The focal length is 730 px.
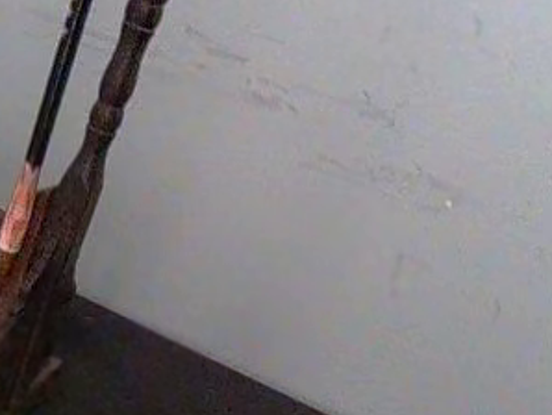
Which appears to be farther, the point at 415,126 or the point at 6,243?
the point at 415,126

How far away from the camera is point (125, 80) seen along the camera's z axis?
27.3 cm

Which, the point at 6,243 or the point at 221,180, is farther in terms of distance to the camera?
the point at 221,180

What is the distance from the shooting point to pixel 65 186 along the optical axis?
11.21 inches

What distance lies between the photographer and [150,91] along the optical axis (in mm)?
442

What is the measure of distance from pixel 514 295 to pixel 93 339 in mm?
249

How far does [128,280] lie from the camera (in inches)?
18.70

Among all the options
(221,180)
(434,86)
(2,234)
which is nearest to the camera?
(2,234)

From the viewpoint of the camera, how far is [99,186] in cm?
28.9

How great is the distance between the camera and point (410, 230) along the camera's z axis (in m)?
0.436

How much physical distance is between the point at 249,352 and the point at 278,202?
0.102 meters

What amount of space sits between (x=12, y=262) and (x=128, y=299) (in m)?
0.196

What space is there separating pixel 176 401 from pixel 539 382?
216 millimetres

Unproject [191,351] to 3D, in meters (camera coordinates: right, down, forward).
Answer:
(-0.055, 0.093, 0.465)

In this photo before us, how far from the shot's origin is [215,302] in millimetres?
468

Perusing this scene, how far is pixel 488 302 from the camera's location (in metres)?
0.438

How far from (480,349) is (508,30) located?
0.181 meters

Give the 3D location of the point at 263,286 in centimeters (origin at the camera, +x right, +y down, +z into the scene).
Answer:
(-0.8, 5.0, 45.9)

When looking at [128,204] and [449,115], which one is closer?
[449,115]

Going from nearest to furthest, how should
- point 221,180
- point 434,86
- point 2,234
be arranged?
point 2,234 < point 434,86 < point 221,180

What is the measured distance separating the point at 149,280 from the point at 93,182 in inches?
7.77

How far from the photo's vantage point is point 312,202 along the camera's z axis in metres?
0.441

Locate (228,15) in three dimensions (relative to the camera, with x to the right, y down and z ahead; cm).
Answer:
(-2.8, -10.7, 42.4)
